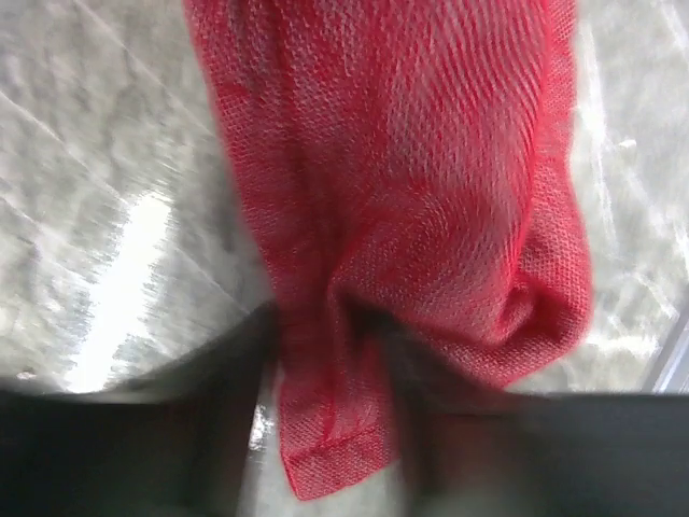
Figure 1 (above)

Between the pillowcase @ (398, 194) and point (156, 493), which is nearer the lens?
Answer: point (156, 493)
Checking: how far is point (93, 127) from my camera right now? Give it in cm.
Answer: 12.7
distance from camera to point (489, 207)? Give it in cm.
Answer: 13.0
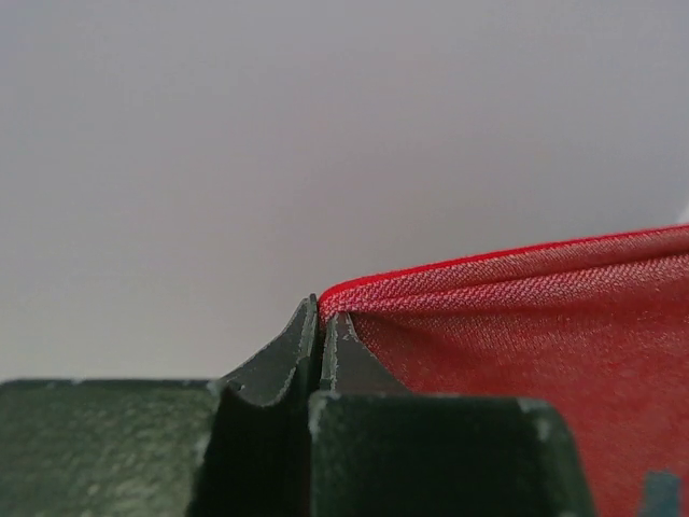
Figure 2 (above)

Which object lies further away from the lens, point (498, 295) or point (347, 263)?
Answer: point (347, 263)
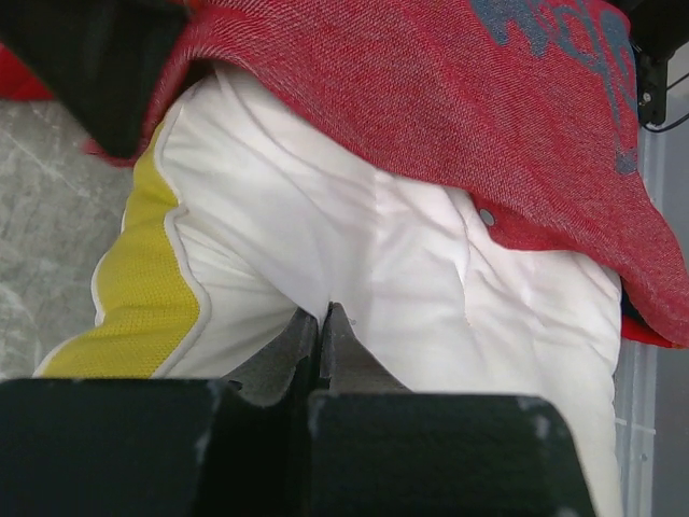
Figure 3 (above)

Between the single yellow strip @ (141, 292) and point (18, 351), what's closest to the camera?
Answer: single yellow strip @ (141, 292)
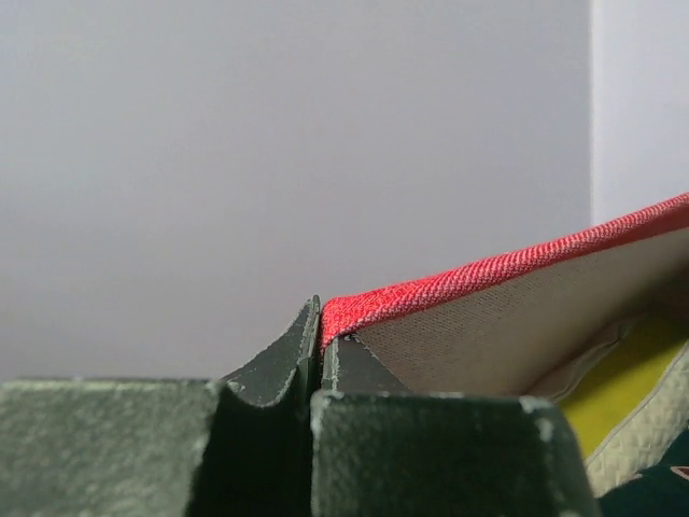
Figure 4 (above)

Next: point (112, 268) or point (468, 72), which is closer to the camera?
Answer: point (112, 268)
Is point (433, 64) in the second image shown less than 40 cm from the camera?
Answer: yep
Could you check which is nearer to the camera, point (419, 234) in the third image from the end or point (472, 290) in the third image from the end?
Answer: point (472, 290) in the third image from the end
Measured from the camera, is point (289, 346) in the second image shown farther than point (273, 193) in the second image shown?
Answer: nope
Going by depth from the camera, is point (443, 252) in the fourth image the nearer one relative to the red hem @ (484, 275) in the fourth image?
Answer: nope
